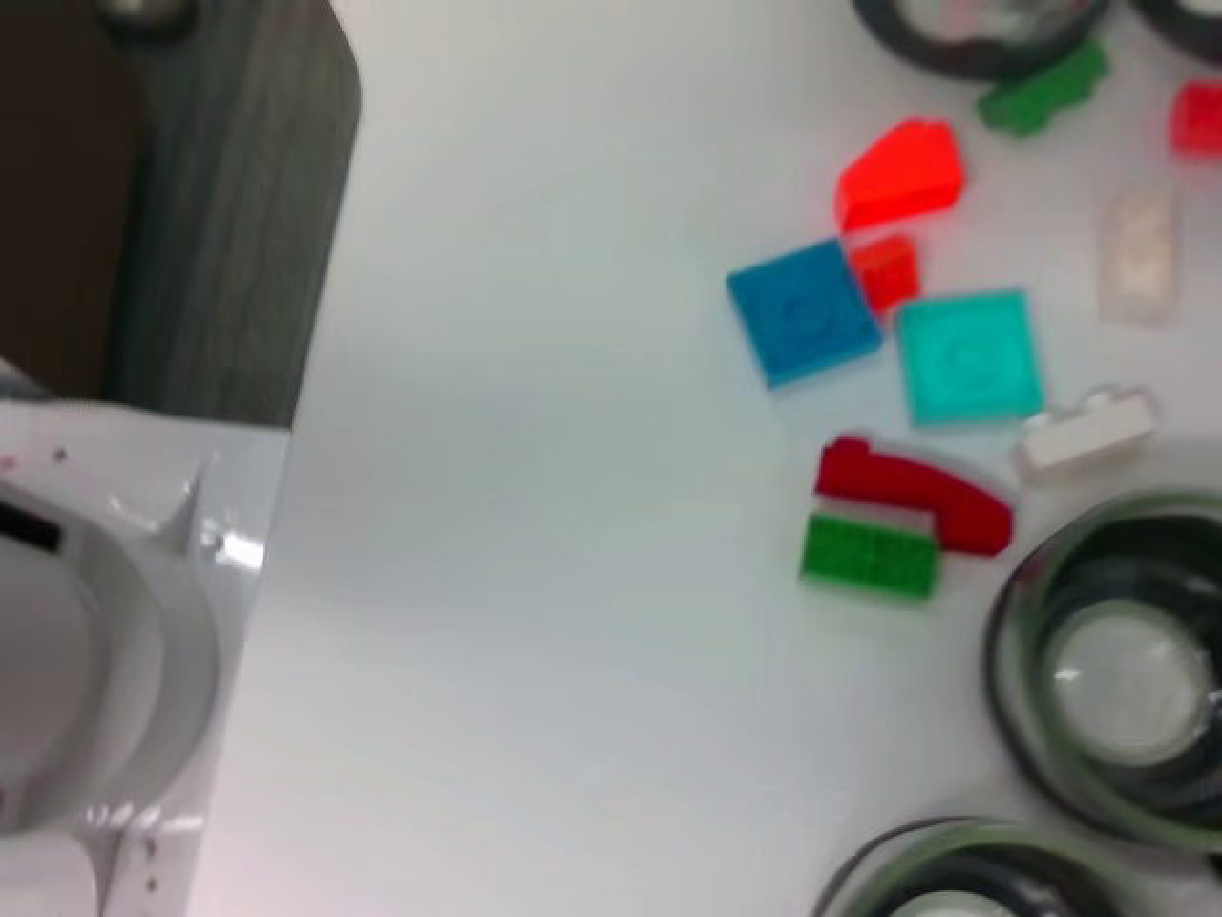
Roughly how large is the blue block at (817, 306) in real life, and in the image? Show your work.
Physical size ≈ 3.1 cm
Edges: (748, 334), (858, 290)
Size in the image = √((858 - 748)² + (334 - 290)²) = 118 px
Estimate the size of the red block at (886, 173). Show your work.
Physical size ≈ 3.3 cm
Edges: (838, 185), (959, 156)
Size in the image = √((959 - 838)² + (185 - 156)²) = 124 px
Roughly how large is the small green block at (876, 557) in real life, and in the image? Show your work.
Physical size ≈ 3.2 cm
Edges: (806, 544), (935, 569)
Size in the image = √((935 - 806)² + (569 - 544)²) = 131 px
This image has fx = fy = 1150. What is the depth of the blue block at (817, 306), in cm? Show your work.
Distance from the camera = focal length · physical size / size in the image = 1150 · 3.1 / 118 = 30.2 cm
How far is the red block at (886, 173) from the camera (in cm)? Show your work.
Distance from the camera = focal length · physical size / size in the image = 1150 · 3.3 / 124 = 30.6 cm
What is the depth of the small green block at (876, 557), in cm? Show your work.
Distance from the camera = focal length · physical size / size in the image = 1150 · 3.2 / 131 = 28.1 cm
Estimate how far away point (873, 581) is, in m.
0.288
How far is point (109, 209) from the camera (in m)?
1.173
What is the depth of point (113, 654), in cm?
73.4
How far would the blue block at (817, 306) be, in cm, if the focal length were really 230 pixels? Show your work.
Distance from the camera = focal length · physical size / size in the image = 230 · 3.1 / 118 = 6.0 cm
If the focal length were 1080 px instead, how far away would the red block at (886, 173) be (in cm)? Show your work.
Distance from the camera = focal length · physical size / size in the image = 1080 · 3.3 / 124 = 28.7 cm
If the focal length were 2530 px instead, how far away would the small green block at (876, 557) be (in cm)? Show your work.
Distance from the camera = focal length · physical size / size in the image = 2530 · 3.2 / 131 = 61.8 cm
